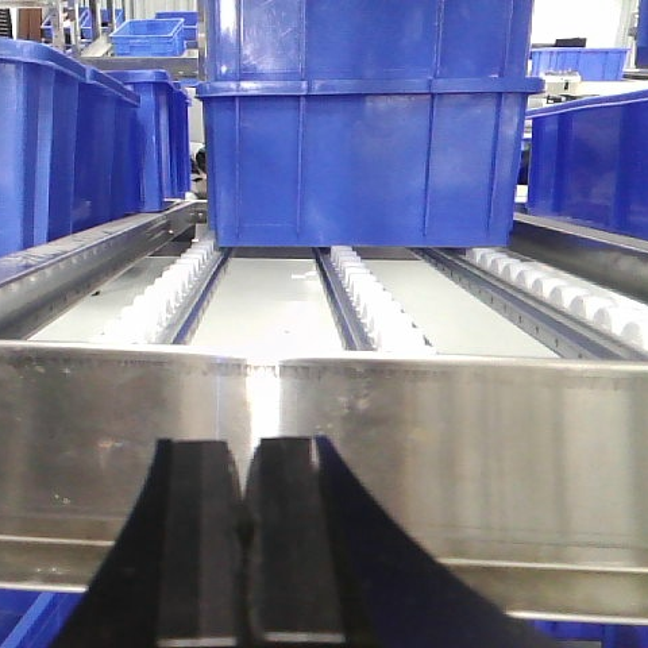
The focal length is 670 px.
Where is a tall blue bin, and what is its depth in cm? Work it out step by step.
Position in the image: (320, 162)
Edge pixels: (208, 162), (519, 162)
Span in the image = 519 - 208 = 311 px
Real span: about 32.0 cm
Distance from the camera = focal length * real span / span in the image = 670 * 32.0 / 311 = 68.9 cm
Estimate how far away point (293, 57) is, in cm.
68.3
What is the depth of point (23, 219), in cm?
52.4
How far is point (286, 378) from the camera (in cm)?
23.5
